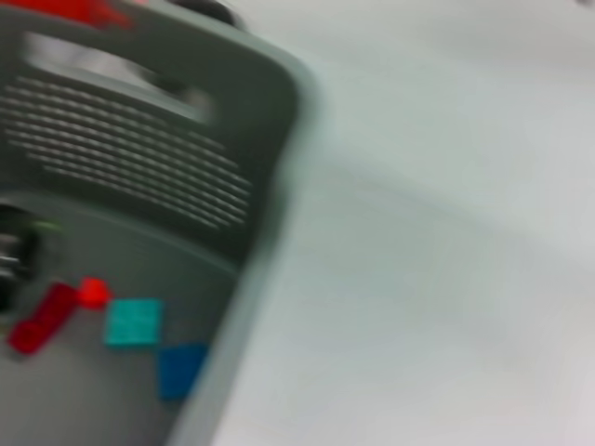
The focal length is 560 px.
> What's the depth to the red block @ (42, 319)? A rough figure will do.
The camera is separated from the red block @ (42, 319) by 37 centimetres.
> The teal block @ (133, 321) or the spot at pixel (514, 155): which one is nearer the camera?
When the teal block @ (133, 321) and the spot at pixel (514, 155) are compared by distance to the camera, the closer is the teal block @ (133, 321).
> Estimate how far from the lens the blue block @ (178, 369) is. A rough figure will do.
The z-distance from the camera to the blue block @ (178, 369) is 36 centimetres.
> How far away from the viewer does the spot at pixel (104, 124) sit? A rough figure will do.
The spot at pixel (104, 124) appears at a camera distance of 35 centimetres.
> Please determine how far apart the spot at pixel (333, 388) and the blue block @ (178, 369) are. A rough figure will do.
The straight-line distance between the spot at pixel (333, 388) and the blue block @ (178, 369) is 10 centimetres.
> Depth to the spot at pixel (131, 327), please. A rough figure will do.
From the lens, the spot at pixel (131, 327) is about 37 centimetres away.
